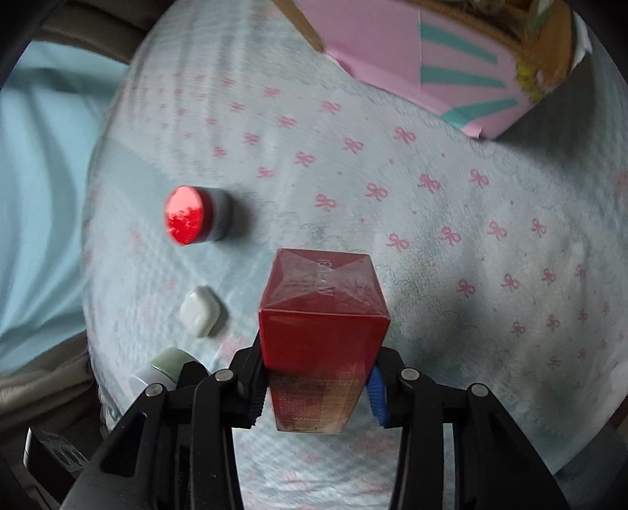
Does the width of the red box at x=324, y=312 exceed 0.02 m? True or false?
=> true
How far is the red-lidded jar at x=197, y=215 from me, looking through this camera?
=> 0.188 m
